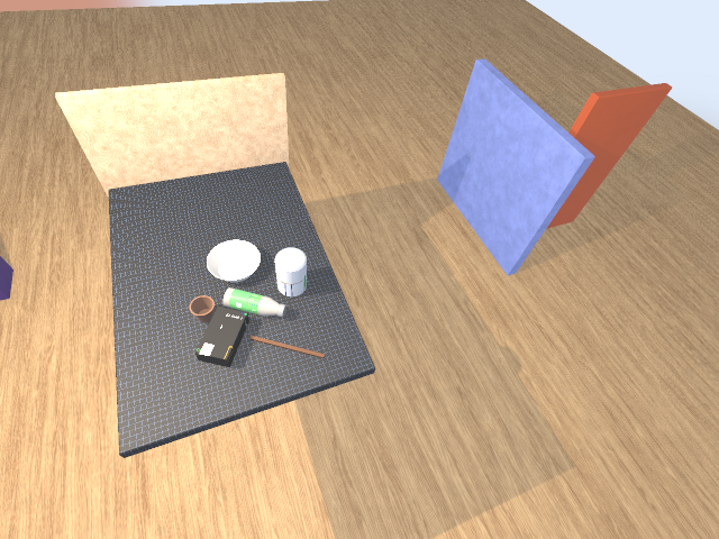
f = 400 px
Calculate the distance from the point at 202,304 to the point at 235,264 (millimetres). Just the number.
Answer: 147
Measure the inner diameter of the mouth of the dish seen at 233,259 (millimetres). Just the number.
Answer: 126
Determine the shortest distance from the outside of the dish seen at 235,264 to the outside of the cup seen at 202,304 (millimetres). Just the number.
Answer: 60
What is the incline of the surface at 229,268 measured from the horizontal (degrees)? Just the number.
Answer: 0
